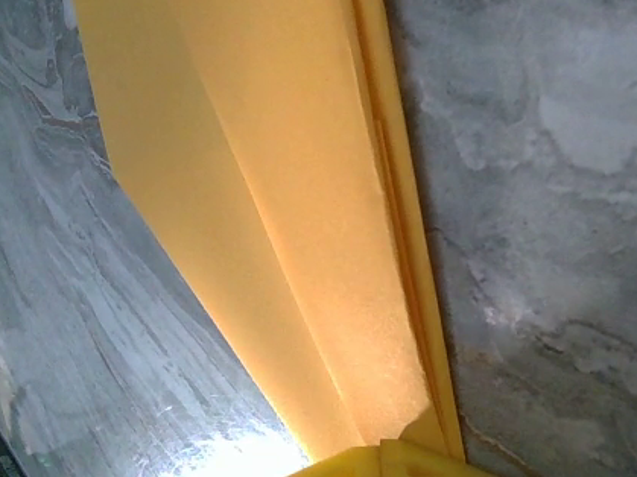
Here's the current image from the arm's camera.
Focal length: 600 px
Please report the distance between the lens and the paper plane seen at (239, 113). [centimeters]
The depth is 10.1 centimeters.
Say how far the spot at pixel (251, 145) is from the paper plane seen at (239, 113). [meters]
It's about 0.006 meters.
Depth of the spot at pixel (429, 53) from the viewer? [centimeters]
Approximately 6.9 centimeters.
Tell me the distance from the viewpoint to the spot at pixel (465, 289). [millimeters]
73 millimeters.
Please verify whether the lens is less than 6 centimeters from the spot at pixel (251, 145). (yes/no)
No
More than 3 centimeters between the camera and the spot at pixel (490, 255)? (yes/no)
Yes
